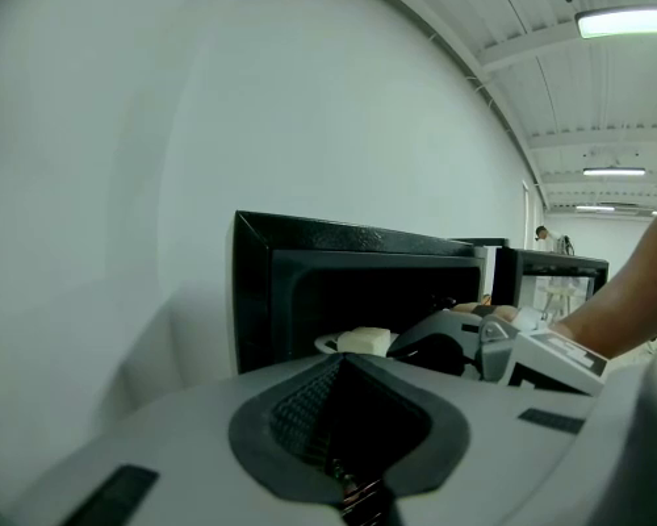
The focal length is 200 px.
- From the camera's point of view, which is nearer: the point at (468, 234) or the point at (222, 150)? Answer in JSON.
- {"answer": "point at (222, 150)"}
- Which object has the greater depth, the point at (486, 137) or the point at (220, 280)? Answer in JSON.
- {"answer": "point at (486, 137)"}
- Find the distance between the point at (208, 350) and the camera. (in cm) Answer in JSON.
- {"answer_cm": 53.3}
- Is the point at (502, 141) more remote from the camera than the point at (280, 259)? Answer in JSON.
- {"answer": true}
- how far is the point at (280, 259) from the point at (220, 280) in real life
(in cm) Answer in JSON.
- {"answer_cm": 50.2}
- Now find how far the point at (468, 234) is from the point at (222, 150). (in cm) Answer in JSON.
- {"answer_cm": 143.1}
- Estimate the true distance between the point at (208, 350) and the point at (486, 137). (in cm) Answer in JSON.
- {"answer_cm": 233.6}
